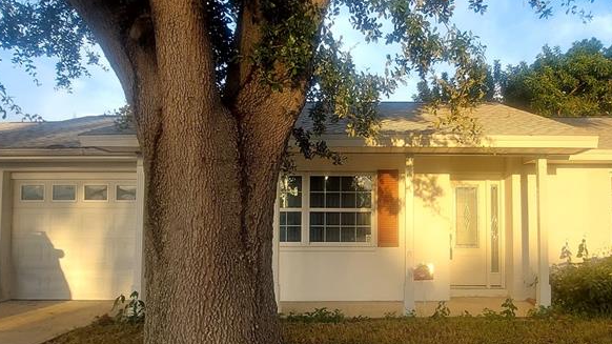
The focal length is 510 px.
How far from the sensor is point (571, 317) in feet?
21.6

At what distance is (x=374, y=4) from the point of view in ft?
13.5

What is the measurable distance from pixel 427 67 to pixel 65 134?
8156mm

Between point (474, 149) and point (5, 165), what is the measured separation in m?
8.15

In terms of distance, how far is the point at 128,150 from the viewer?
8.20m

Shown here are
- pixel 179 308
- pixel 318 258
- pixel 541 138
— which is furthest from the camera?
pixel 318 258

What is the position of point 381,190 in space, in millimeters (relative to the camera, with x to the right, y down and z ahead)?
(1288, 324, 8477)

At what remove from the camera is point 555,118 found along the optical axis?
10.7 metres

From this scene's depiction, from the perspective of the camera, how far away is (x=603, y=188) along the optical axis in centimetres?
817

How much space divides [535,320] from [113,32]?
5.99 m

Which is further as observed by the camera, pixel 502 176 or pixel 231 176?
pixel 502 176

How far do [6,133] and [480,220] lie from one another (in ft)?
30.9

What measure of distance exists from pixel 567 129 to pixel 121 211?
25.5 ft

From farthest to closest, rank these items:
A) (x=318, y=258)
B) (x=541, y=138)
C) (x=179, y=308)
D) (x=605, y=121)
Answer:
(x=605, y=121)
(x=318, y=258)
(x=541, y=138)
(x=179, y=308)

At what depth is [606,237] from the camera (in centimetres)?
811

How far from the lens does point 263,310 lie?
4003mm

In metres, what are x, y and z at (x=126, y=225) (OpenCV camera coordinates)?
(-3.18, 0.99, 9.71)

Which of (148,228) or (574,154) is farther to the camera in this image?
(574,154)

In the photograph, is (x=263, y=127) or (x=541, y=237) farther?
(x=541, y=237)

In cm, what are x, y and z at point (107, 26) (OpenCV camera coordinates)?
(-146, -108, 412)

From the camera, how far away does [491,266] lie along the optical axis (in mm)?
8828

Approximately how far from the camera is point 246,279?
12.6ft

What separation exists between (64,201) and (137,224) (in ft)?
7.81
